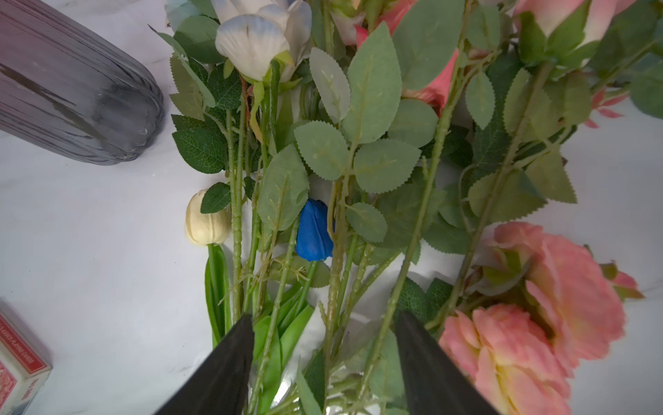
Would it be incorrect to say the pink flowers located at (560, 287) sits farther from the lens than the cream tulip located at (205, 223)? -> Yes.
A tray lid slides in from the camera's right side. Which is hidden first: the pink flowers located at (560, 287) or the ribbed smoky grey vase? -> The pink flowers.
Reading the image line by line, starting at the top like a page of text, which of the ribbed smoky grey vase or the pink flowers located at (560, 287) comes later? -> The pink flowers.
